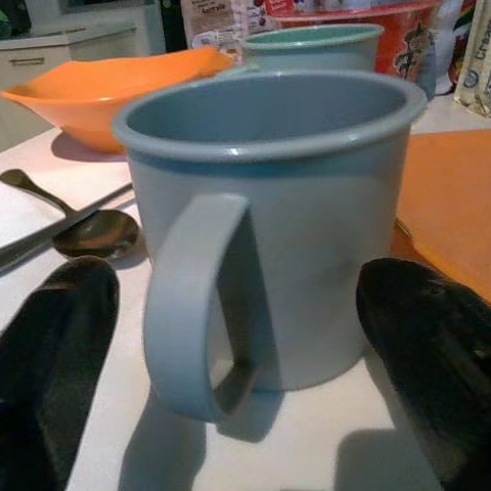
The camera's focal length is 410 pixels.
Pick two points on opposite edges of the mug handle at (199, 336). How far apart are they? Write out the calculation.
True size ~ 4.6 cm
Endpoints: (191, 201), (204, 419)
Apparent size = sqrt((204 - 191)**2 + (419 - 201)**2) = 218 px
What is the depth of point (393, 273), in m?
0.091
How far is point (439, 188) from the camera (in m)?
0.200
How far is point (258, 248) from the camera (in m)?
0.095
